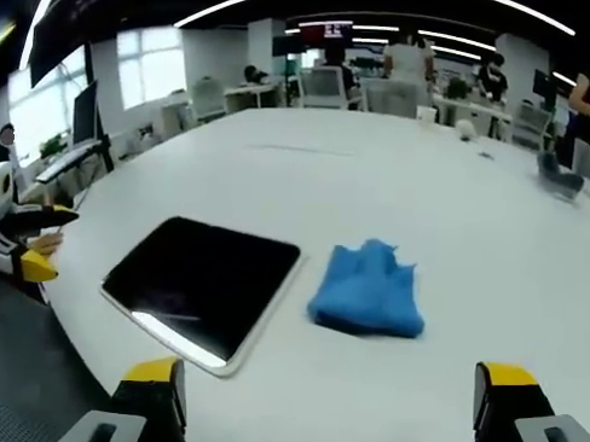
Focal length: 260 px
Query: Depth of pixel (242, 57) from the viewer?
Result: Looks like 583.4 cm.
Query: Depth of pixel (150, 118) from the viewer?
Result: Looks like 430.2 cm.
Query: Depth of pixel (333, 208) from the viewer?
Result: Looks like 36.0 cm.
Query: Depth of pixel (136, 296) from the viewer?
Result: Looks like 23.7 cm.
